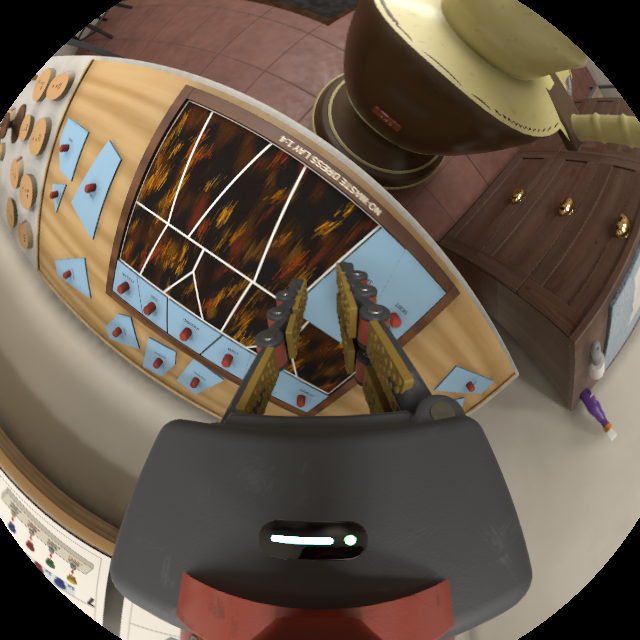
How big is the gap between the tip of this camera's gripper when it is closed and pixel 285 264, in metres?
0.080

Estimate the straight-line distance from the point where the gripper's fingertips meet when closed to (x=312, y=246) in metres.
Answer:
0.075

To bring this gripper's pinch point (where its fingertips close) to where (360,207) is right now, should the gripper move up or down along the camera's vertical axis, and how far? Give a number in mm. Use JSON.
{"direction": "up", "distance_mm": 91}

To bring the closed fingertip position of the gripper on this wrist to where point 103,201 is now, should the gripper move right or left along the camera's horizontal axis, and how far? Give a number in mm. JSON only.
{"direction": "left", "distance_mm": 294}

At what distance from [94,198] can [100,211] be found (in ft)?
0.083

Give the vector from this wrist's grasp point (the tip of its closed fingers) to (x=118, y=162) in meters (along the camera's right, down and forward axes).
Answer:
(-0.254, -0.182, -0.016)

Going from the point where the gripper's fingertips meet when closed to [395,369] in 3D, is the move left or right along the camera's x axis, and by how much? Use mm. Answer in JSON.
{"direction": "right", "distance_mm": 24}

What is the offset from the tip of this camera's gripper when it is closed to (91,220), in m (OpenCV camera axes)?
(-0.333, -0.129, 0.016)

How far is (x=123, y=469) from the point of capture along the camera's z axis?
20.8 centimetres

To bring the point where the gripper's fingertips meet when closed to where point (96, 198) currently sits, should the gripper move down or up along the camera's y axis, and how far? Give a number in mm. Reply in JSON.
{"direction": "up", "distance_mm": 153}

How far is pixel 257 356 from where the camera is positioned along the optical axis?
3.88 inches

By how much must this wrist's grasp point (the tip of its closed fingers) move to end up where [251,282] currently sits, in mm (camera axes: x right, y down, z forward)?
(-75, -25, 68)

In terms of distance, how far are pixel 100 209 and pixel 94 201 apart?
2.1cm

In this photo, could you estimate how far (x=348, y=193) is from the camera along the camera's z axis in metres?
0.183

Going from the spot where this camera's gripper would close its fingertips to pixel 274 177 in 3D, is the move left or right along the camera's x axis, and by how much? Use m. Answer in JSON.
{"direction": "left", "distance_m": 0.044}

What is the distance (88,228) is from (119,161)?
0.119 meters

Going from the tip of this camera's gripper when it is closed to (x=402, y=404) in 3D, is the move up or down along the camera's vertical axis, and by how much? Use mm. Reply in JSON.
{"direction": "down", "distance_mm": 43}

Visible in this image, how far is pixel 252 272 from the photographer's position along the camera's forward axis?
23.0cm

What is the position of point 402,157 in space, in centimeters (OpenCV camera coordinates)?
(27.2, -53.6, 57.9)

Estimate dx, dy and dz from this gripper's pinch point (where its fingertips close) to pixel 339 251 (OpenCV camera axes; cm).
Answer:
(1.8, -5.2, 5.0)
